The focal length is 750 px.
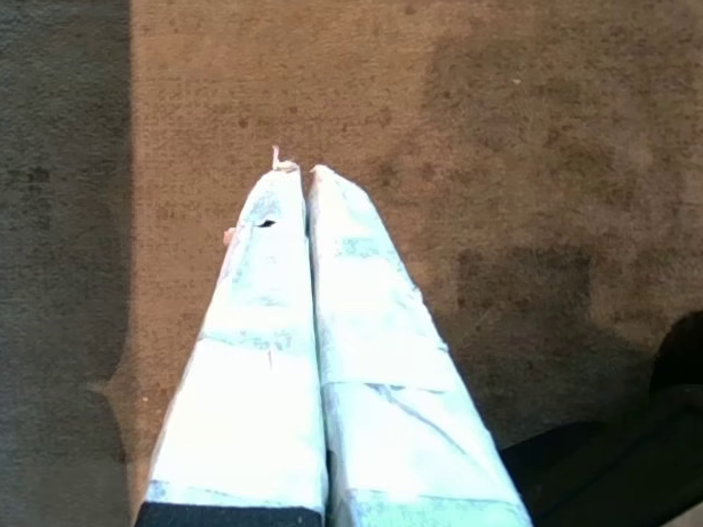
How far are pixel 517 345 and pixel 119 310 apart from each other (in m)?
0.312

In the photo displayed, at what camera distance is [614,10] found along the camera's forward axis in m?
0.556

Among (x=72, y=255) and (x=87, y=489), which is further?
(x=87, y=489)

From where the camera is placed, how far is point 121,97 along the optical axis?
0.527 meters

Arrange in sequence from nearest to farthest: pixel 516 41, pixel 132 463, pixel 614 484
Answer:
1. pixel 614 484
2. pixel 516 41
3. pixel 132 463

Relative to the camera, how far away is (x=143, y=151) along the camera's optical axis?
1.766ft

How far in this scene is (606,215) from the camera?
0.592 metres

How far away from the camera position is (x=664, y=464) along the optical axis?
0.390 m

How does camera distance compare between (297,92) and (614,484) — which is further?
(297,92)

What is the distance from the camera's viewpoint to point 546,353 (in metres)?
0.612

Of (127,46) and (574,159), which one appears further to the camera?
(574,159)

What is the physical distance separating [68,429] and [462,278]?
13.25 inches

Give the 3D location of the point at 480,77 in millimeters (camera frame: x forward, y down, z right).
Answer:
(556, -136, 92)

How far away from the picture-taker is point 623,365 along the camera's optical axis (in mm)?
622

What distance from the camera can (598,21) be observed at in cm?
55.7

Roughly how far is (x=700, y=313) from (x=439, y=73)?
0.258 metres

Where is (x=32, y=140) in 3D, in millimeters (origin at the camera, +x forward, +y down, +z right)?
(525, -92, -239)

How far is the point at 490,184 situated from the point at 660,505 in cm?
26.8

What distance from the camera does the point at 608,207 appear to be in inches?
23.24

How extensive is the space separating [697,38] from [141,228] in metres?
0.429

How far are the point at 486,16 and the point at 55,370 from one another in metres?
0.425

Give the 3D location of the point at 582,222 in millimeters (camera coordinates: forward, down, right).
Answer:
(591, -31, 170)

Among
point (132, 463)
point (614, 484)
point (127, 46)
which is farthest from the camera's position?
point (132, 463)
